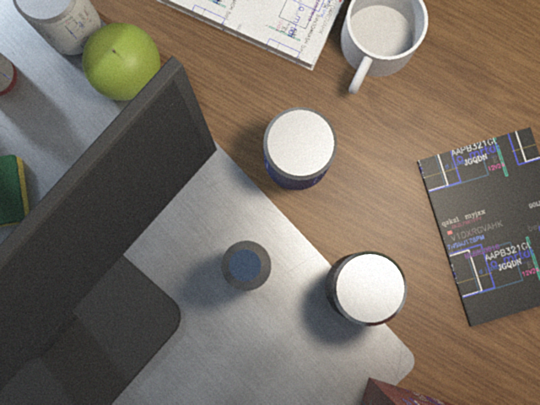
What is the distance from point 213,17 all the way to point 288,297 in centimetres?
32.4

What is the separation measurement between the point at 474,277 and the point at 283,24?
351 millimetres

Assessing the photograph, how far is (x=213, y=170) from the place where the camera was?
912 millimetres

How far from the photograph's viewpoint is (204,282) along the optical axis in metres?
0.901

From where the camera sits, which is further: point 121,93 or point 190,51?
point 190,51

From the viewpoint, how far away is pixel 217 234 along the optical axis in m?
0.906

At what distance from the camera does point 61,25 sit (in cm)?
82.0

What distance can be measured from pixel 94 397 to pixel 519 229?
1.649 ft

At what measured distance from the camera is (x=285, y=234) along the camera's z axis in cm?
90.6

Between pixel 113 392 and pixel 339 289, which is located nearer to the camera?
pixel 339 289

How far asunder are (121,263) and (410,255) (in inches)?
12.70

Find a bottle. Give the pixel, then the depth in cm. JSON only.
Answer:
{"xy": [245, 265], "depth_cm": 75.5}

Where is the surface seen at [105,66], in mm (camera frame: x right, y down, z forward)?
(-172, -143, 846)

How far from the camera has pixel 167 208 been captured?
0.908 meters

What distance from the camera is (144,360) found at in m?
0.884

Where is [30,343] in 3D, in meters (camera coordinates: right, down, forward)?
(-0.208, 0.123, 0.701)

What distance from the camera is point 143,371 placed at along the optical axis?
2.929 feet

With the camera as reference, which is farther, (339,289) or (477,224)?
(477,224)
